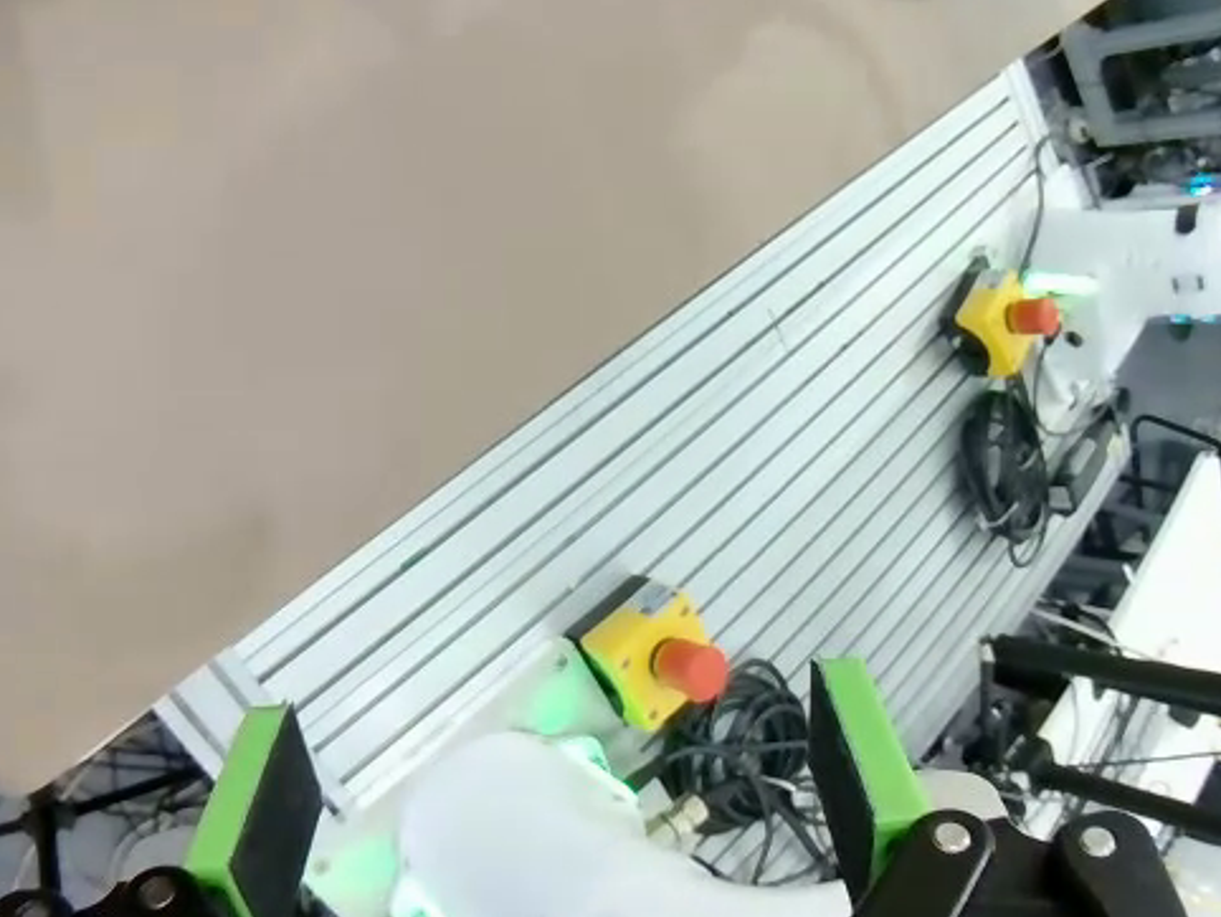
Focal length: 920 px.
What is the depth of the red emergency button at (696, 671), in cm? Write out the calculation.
Actual size ≈ 4.7 cm
Opposite edges: (655, 663), (724, 677)
Apparent size = √((724 − 655)² + (677 − 663)²) = 70 px
Distance = focal length × actual size ÷ apparent size = 920 × 4.7 ÷ 70 = 61.8 cm
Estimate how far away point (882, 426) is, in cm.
80.5
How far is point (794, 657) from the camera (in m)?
0.77
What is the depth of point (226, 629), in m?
0.38
